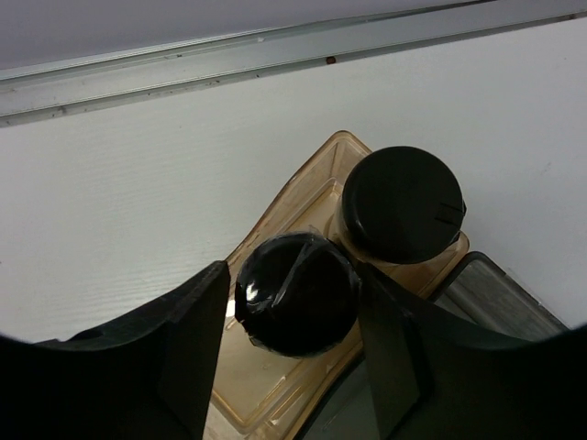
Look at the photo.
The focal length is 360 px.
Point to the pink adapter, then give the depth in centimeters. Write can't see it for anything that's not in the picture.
can't see it
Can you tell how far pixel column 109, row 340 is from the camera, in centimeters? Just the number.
7.0
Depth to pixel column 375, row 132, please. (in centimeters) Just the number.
23.4
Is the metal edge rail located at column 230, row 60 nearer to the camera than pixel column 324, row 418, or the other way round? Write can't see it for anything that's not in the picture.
pixel column 324, row 418
